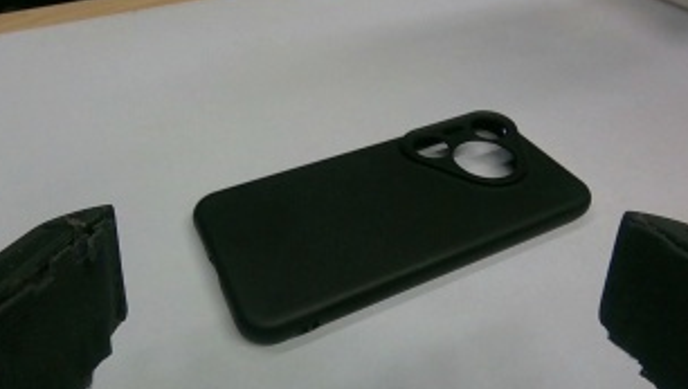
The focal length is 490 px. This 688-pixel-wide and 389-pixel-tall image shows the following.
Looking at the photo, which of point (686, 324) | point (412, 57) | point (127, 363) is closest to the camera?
point (686, 324)

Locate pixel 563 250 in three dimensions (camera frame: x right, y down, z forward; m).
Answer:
(0.090, 0.023, 0.206)

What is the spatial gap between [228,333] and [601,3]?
395 millimetres

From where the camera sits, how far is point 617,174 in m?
0.245

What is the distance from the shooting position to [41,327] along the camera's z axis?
0.208ft

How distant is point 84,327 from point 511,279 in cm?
16.0

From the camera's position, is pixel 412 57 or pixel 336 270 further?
pixel 412 57

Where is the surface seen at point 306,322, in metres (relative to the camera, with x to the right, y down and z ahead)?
(-0.013, 0.044, 0.167)

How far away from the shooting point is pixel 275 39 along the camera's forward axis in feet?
1.103

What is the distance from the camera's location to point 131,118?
0.854 ft

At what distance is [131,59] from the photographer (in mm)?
309

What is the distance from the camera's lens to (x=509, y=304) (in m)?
0.185

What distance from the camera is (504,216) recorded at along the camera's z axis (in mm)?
205

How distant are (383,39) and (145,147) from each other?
0.182 metres

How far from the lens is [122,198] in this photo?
214mm

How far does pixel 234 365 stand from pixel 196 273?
0.043 m

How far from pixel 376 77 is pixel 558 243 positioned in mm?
150

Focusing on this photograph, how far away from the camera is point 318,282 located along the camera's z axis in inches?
6.90

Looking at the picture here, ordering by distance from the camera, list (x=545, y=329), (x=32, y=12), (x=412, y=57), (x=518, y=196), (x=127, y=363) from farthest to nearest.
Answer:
1. (x=32, y=12)
2. (x=412, y=57)
3. (x=518, y=196)
4. (x=545, y=329)
5. (x=127, y=363)

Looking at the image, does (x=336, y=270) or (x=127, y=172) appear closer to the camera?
(x=336, y=270)

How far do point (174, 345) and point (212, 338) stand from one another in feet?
0.043

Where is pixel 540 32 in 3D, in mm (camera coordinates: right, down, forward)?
(141, -116, 360)

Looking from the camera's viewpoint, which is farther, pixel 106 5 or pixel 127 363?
pixel 106 5
